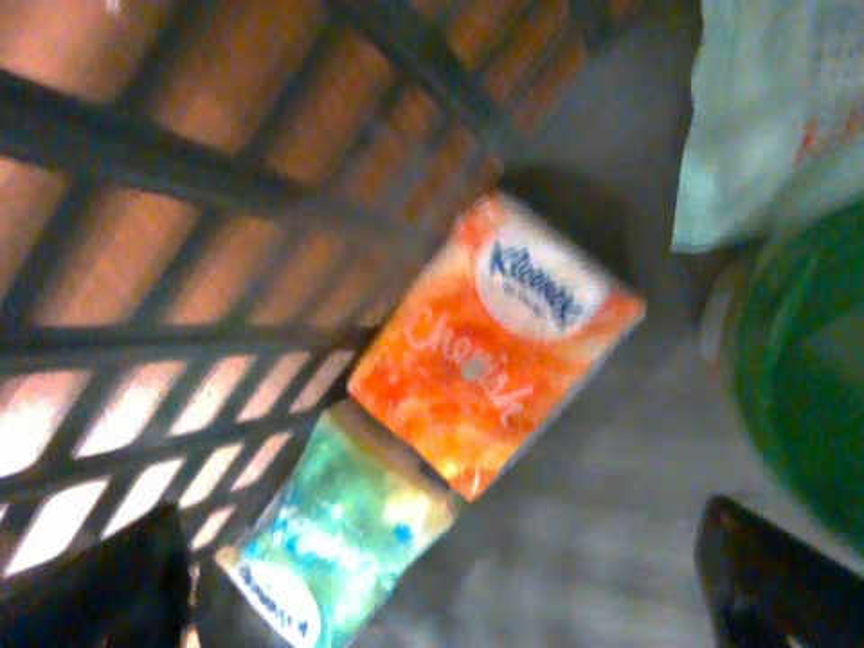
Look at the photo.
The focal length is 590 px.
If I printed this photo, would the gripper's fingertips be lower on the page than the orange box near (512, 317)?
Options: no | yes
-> yes
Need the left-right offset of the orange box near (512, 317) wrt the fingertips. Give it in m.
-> Right 0.018 m
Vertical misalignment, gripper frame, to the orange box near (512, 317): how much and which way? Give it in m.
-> Up 0.002 m
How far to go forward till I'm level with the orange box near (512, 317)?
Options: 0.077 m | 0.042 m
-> 0.077 m
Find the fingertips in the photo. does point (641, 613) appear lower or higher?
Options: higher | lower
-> lower
